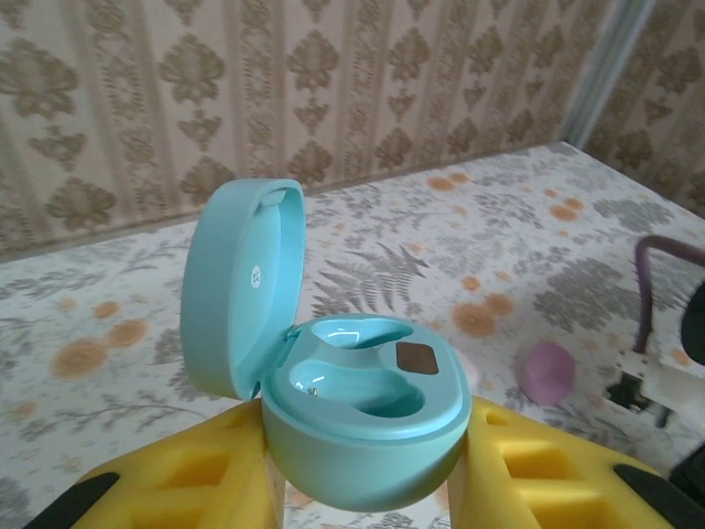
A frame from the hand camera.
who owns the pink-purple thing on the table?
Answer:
Can't tell from the photo.
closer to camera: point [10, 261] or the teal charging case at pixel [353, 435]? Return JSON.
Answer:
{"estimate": "teal charging case at pixel [353, 435]"}
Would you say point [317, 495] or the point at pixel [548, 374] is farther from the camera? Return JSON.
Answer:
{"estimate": "point at pixel [548, 374]"}
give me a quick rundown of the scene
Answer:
A yellow gripper is holding a teal case with its lid flipped open, above a surface with a floral and leaf print. A rounded pink-purple object lies on the surface, and part of a device with a dark curved tube or cable shows at the right edge. The wall behind has beige patterned wallpaper.
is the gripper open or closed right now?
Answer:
It's closed on an object, with the fingers held apart by it.
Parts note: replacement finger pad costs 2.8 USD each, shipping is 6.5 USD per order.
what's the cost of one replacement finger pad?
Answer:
One replacement finger pad costs 2.8 USD.
